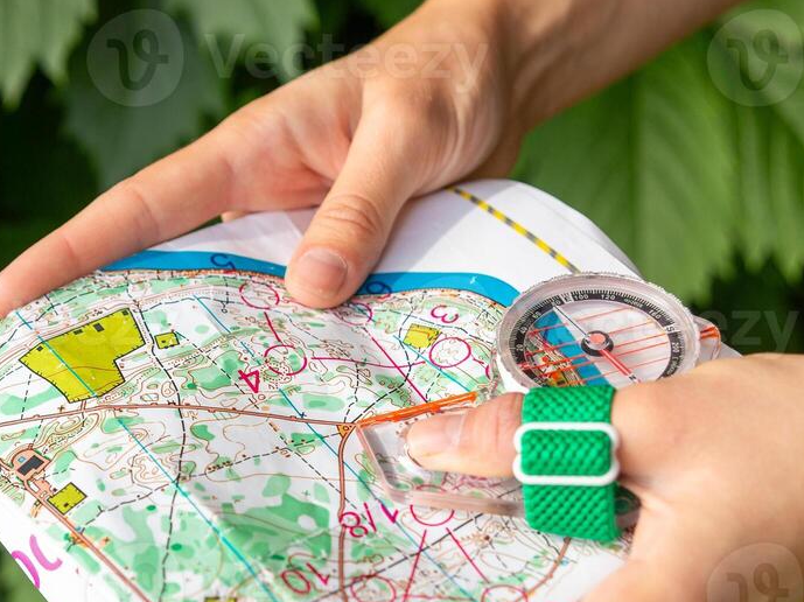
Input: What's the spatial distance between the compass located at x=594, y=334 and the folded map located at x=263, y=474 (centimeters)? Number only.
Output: 9.7
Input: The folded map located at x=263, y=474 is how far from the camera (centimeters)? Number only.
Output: 37.1
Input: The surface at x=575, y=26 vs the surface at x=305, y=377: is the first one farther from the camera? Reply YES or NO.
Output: YES
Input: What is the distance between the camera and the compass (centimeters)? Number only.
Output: 39.4
